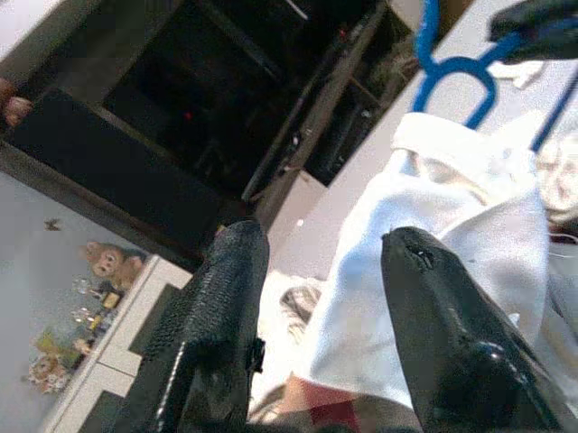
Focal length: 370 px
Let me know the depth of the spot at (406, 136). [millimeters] 179
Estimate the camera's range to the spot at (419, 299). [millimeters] 73
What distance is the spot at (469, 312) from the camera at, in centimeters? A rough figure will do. 6
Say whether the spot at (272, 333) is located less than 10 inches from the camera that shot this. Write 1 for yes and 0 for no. 0
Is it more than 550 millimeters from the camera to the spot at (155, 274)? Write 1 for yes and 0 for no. 1
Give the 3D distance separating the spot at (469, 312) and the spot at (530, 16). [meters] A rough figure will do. 0.22
